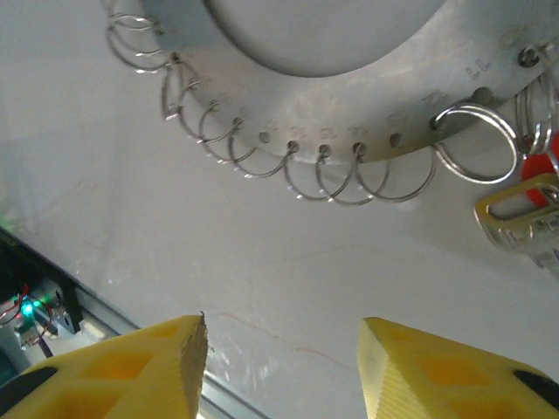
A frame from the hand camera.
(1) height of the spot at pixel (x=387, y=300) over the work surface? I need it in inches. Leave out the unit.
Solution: 0.0
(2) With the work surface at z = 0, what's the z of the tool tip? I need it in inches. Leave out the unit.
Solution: 1.8
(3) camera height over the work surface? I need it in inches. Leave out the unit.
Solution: 4.1
